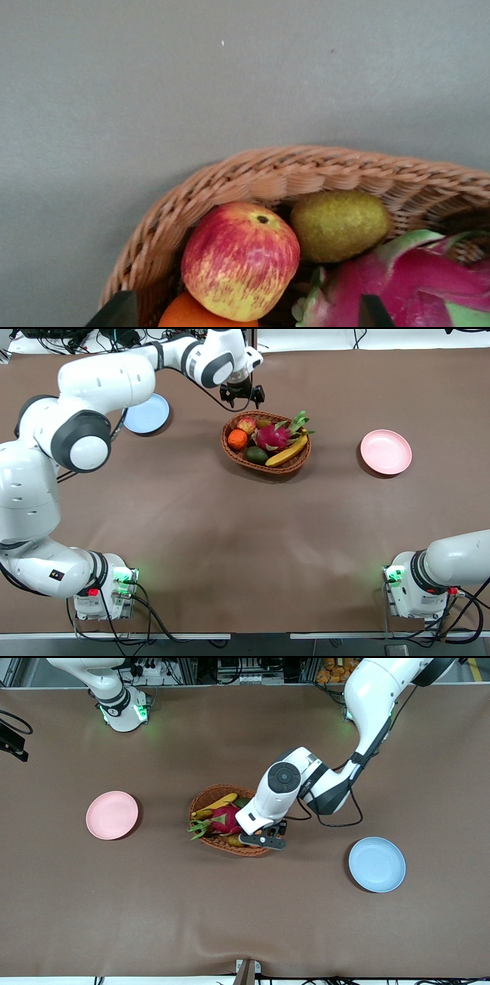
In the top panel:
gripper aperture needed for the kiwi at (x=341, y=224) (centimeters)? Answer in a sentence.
A grasp on the kiwi at (x=341, y=224) requires a jaw opening of about 6.1 cm.
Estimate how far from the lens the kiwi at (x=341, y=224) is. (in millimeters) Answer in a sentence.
The range from the camera to the kiwi at (x=341, y=224) is 239 mm.
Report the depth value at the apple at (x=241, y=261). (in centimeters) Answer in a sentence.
From the viewpoint of this photo, the apple at (x=241, y=261) is 21.2 cm away.
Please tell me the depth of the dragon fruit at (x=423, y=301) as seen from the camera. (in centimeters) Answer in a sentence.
Looking through the camera, the dragon fruit at (x=423, y=301) is about 21.0 cm away.
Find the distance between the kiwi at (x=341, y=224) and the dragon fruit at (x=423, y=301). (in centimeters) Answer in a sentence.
Going straight from the kiwi at (x=341, y=224) to the dragon fruit at (x=423, y=301) covers 6.4 cm.
